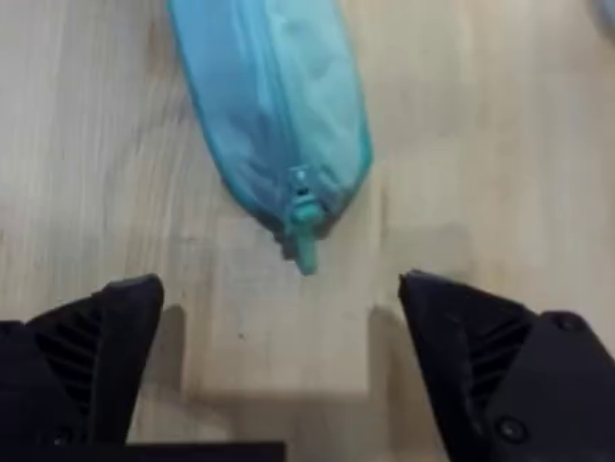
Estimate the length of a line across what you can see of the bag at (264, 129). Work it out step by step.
Physical size ≈ 7.7 cm
Endpoints: (209, 145), (362, 103)
Size in pixels = sqrt((362 - 209)^2 + (145 - 103)^2) = 159 px
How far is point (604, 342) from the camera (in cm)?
28.4
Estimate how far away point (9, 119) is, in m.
0.278
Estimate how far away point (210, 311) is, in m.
0.269
